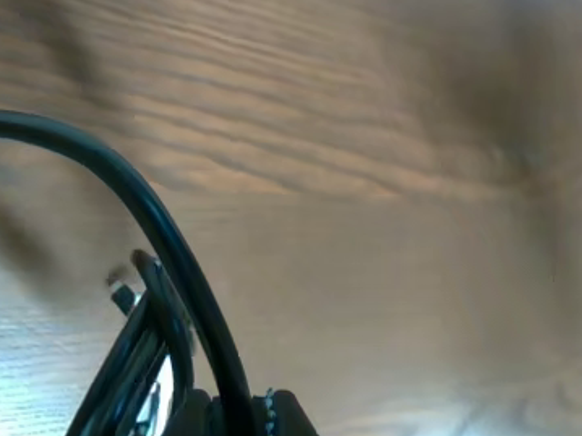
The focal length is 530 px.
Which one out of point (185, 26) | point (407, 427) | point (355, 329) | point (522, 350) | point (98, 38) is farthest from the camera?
point (522, 350)

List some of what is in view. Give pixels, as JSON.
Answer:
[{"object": "black cable", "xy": [96, 156]}]

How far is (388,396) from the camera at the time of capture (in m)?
0.409

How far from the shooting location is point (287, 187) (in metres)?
0.343

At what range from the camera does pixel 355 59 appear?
373mm

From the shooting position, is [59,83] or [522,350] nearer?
[59,83]

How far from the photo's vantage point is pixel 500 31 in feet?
1.549

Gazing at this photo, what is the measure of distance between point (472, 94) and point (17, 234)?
36.8 centimetres

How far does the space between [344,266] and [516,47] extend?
268mm

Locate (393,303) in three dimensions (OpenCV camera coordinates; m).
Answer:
(0.076, 0.066, 0.407)

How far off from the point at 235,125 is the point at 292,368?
0.164m

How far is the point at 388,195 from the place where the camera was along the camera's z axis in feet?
1.307

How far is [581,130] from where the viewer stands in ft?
1.837

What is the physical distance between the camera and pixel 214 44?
12.06 inches

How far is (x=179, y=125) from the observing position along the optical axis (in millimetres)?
295

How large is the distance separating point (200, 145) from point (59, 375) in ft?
0.482

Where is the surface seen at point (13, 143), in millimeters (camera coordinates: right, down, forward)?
(-133, -36, 242)

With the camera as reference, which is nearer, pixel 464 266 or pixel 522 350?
pixel 464 266
